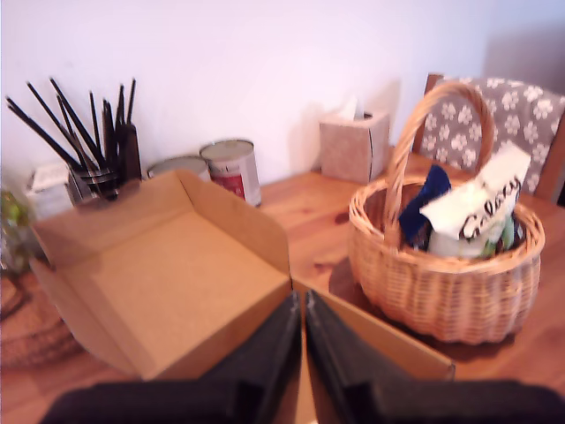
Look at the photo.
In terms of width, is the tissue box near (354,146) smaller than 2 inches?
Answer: no
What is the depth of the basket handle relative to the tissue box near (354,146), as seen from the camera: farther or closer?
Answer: closer
